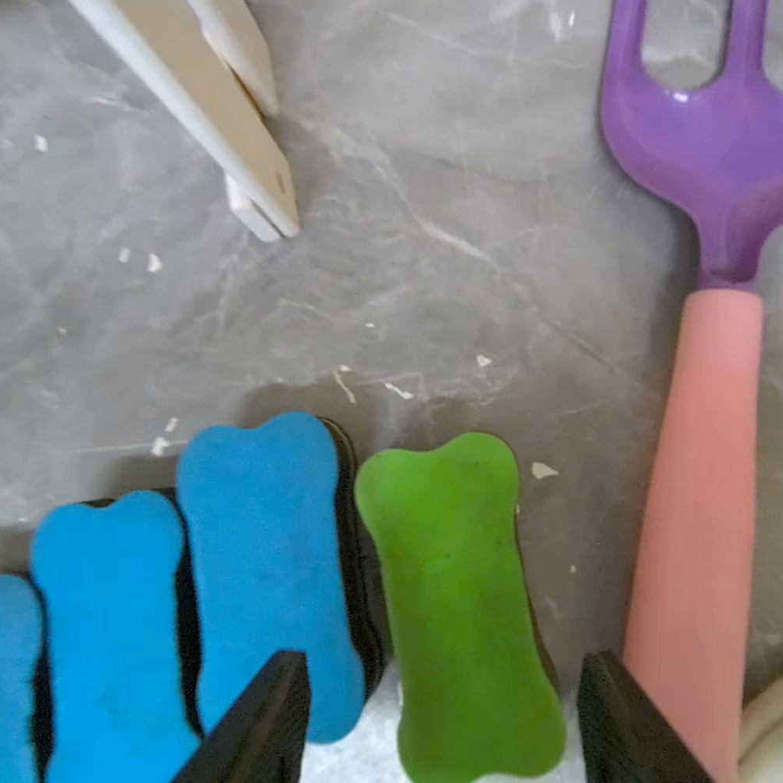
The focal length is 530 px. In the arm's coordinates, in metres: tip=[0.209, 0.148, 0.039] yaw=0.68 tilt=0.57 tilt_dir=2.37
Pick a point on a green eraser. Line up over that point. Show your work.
Green eraser: at (436, 502)
Going straight down, the gripper lands at: (444, 636)
Offset right in the image ≈ -0.001 m
Offset up in the image ≈ 0.027 m
Image right, in the arm's axes = (cos(yaw), sin(yaw)) = (cos(0.68), sin(0.68)) = (0.778, 0.629)
Image up, in the arm's axes = (-sin(yaw), cos(yaw)) = (-0.629, 0.778)
Move = offset right × image right + offset up × image up = -0.001 × (0.778, 0.629) + 0.027 × (-0.629, 0.778) = (-0.018, 0.020) m
Target = tip + move = (0.209, 0.148) + (-0.018, 0.020) = (0.191, 0.168) m
Length of the move = √((-0.018)² + 0.020²) = 0.027 m
Already lined up (within 0.02 m)? 0.027 ≥ 0.02, so no
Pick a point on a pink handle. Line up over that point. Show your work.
Pink handle: at (691, 586)
Going straight down, the gripper lands at: (444, 636)
Offset right in the image ≈ 0.054 m
Offset up in the image ≈ 0.010 m
Image right, in the arm's axes = (cos(yaw), sin(yaw)) = (cos(0.68), sin(0.68)) = (0.778, 0.629)
Image up, in the arm's axes = (-sin(yaw), cos(yaw)) = (-0.629, 0.778)
Move = offset right × image right + offset up × image up = 0.054 × (0.778, 0.629) + 0.010 × (-0.629, 0.778) = (0.036, 0.042) m
Target = tip + move = (0.209, 0.148) + (0.036, 0.042) = (0.245, 0.190) m
Length of the move = √(0.036² + 0.042²) = 0.055 m
Already lined up (within 0.02 m)? 0.055 ≥ 0.02, so no
